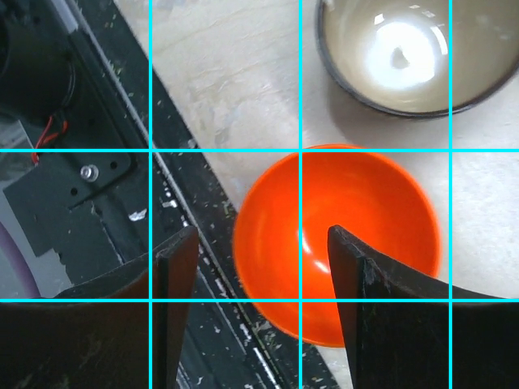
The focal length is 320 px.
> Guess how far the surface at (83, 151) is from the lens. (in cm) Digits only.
25.3
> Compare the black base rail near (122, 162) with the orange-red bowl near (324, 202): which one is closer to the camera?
orange-red bowl
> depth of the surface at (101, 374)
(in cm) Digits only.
6.7
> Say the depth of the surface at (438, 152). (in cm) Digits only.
22.0
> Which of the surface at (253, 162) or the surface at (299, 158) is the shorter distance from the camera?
surface at (299, 158)
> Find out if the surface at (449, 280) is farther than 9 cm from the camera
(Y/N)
Y
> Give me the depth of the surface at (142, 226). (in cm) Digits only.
25.0
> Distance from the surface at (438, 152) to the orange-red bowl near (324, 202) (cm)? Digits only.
9.0
